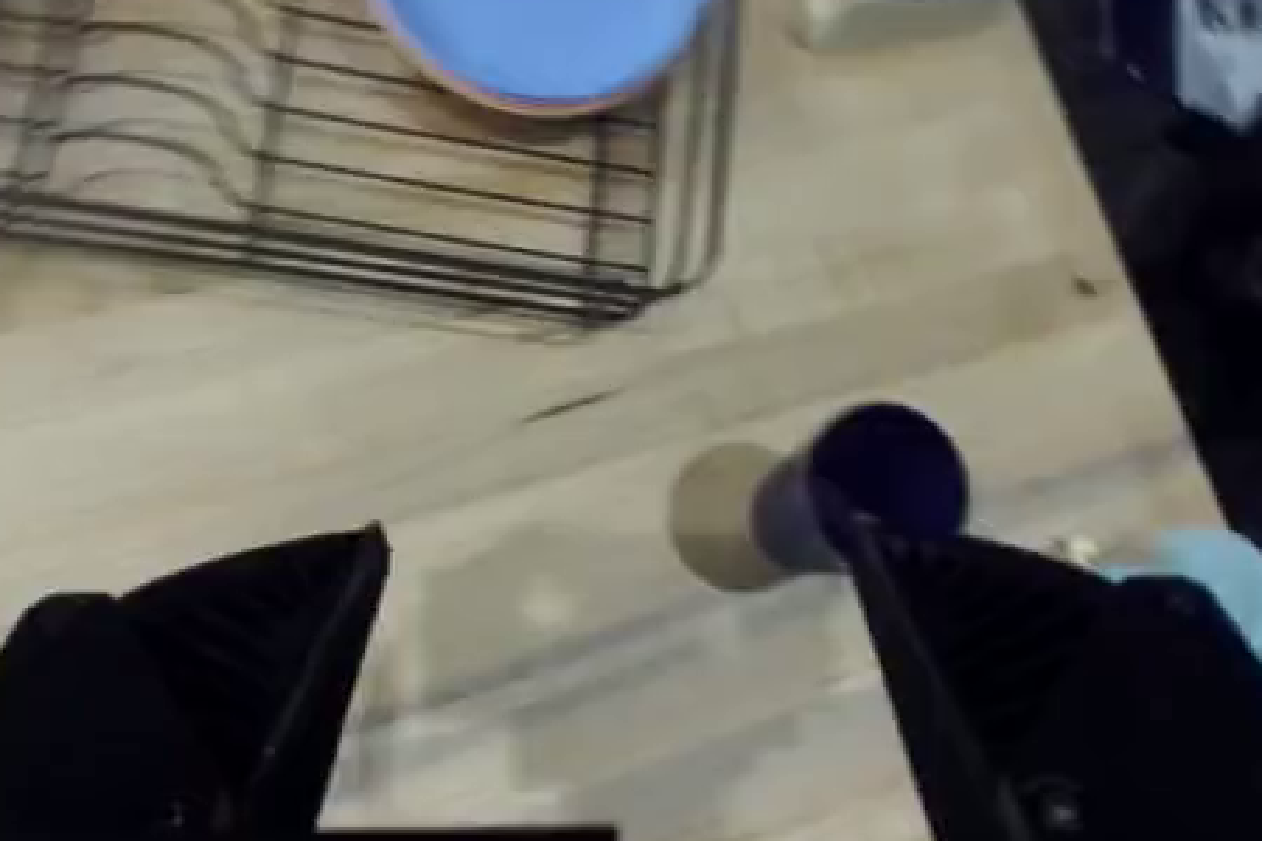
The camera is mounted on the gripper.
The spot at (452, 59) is 4.8cm above the table.
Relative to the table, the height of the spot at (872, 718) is 0.0cm.
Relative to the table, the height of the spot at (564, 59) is 3.9cm.
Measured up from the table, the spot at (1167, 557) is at 5.8cm.
